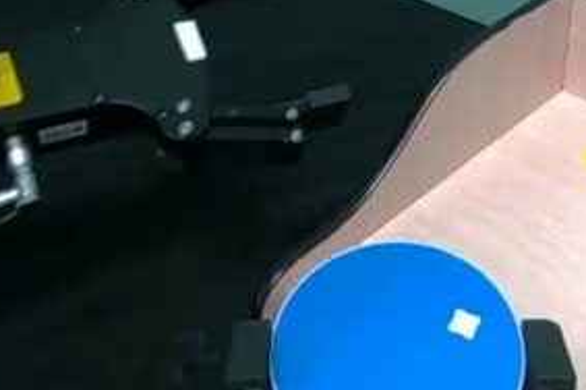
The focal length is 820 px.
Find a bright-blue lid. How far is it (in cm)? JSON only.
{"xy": [398, 351], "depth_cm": 15.0}
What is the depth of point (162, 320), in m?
0.384
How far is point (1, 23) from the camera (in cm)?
63.6
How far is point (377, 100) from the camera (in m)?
0.526
